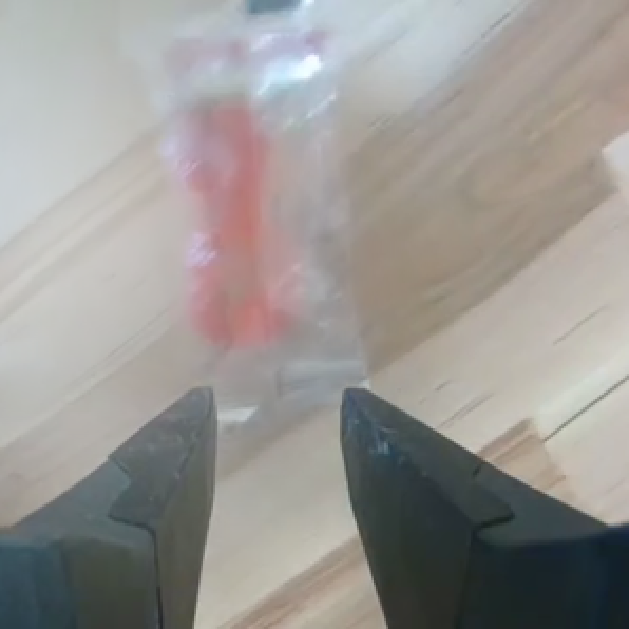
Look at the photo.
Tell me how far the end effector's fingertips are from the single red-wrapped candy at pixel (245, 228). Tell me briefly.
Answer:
Roughly 3.7 cm.
